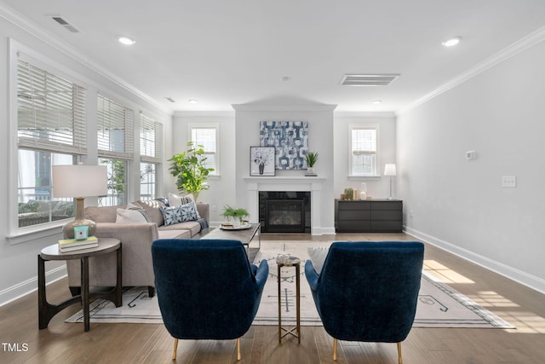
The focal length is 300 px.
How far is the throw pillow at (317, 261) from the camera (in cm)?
280.3
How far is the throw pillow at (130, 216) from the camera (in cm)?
342.4
